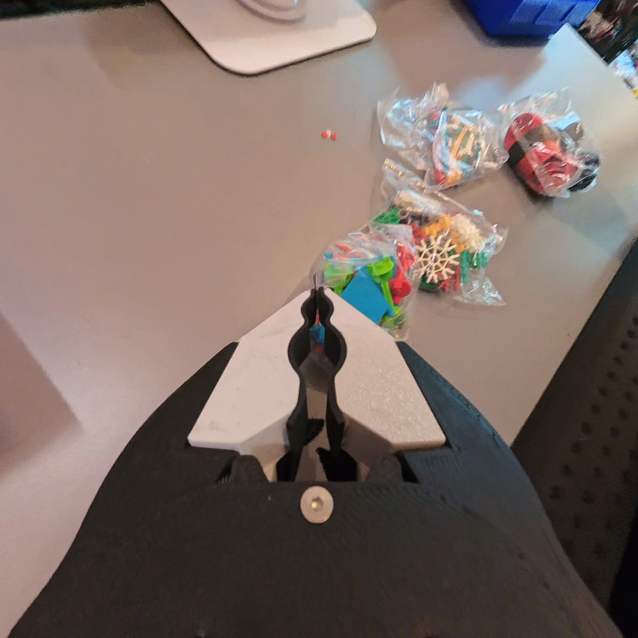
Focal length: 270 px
* **viewer distance to the grey table at 155,189:** 197 millimetres
* **viewer distance to the point at 288,122:** 251 millimetres
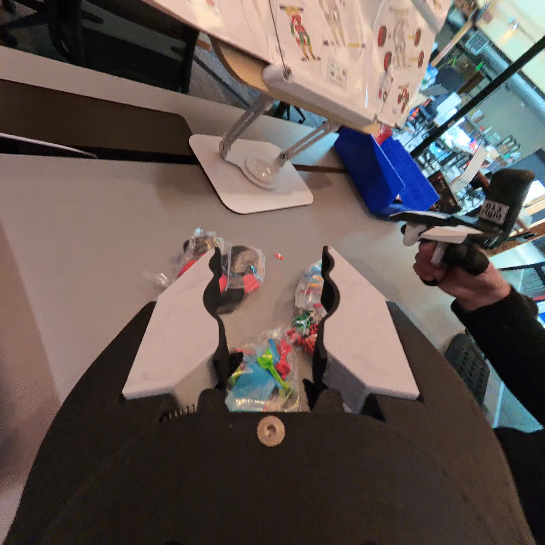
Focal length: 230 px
* **viewer distance to the white book stand at 253,180:** 406 millimetres
* **viewer distance to the open illustrated booklet at 339,44:** 285 millimetres
